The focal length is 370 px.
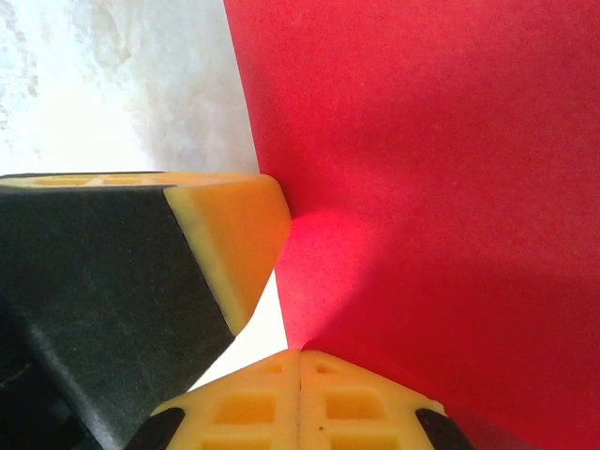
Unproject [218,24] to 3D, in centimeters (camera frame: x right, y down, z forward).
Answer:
(-2.3, -5.7, 10.3)

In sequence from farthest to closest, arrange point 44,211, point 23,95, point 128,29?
point 23,95 > point 128,29 > point 44,211

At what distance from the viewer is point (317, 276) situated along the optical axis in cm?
10.3

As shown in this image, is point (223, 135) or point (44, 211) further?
point (223, 135)

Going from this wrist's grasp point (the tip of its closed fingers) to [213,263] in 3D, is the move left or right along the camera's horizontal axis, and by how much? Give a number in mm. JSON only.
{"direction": "left", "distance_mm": 17}

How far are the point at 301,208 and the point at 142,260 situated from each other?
0.151 feet

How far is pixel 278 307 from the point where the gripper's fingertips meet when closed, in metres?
0.03

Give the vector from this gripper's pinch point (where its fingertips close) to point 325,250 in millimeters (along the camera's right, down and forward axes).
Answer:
(6, -30, 5)

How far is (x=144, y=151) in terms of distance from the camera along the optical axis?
0.16 m

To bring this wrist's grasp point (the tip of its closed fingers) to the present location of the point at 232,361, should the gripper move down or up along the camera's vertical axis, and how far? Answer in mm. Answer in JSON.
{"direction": "down", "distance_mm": 21}

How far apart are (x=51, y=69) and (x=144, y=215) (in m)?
0.20

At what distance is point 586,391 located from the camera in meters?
0.07

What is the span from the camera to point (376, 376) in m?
0.07

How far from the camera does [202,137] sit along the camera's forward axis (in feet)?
0.41

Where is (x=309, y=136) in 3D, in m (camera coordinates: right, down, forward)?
(0.002, -0.023, 0.091)

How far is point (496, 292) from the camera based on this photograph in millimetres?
71

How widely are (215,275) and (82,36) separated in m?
0.16

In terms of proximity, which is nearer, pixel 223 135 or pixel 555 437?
pixel 555 437

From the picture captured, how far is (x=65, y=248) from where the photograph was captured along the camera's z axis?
0.187 feet

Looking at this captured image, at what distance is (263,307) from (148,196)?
74 millimetres

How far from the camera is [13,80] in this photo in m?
0.26

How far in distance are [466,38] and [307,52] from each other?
36 mm

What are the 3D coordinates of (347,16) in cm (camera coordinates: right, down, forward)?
(1.0, -4.4, 7.5)

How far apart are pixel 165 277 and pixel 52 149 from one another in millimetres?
242

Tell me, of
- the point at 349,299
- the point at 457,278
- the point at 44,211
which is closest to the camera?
the point at 44,211

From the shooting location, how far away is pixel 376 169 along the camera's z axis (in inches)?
3.18

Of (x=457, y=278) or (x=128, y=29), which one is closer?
(x=457, y=278)
